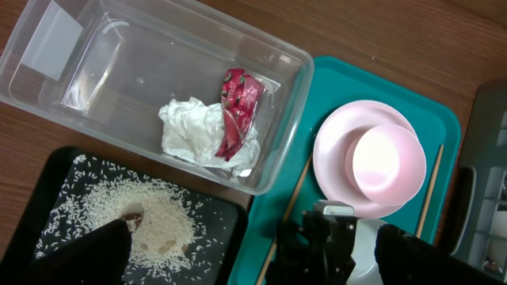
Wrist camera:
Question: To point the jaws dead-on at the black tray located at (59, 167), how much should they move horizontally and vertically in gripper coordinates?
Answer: 27.0 centimeters to the left and 11.3 centimeters down

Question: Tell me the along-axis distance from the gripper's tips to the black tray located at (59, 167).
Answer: 23.0 centimeters

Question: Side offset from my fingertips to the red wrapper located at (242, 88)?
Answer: 1.7 centimeters to the left

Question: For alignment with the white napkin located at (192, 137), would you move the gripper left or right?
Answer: left

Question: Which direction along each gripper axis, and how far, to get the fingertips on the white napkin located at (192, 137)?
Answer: 8.0 centimeters to the left, 7.0 centimeters down and 23.7 centimeters forward

